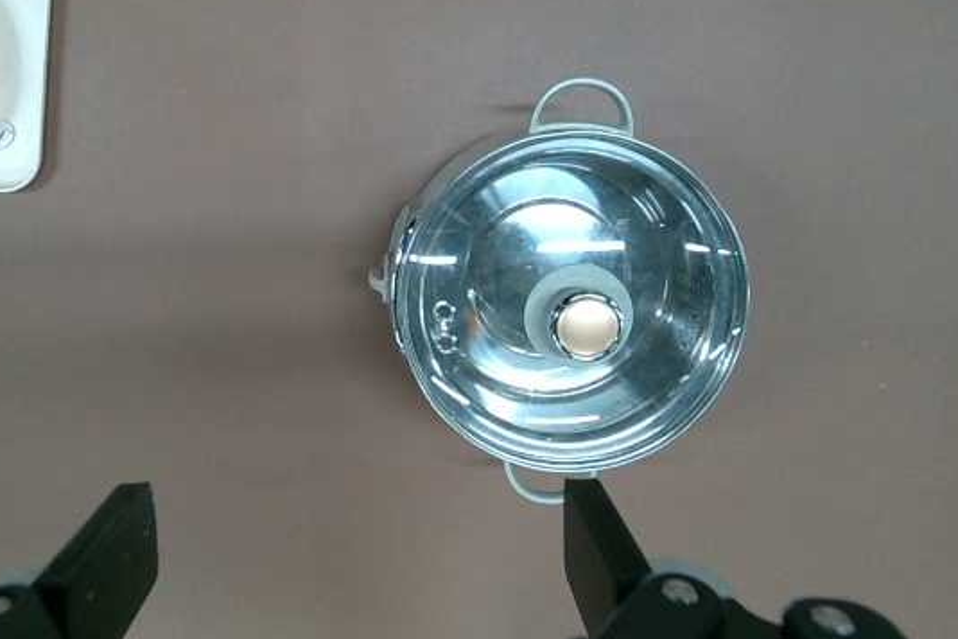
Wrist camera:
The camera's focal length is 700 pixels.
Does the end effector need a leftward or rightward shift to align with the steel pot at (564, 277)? right
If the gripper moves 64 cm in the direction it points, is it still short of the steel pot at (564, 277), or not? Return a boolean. false
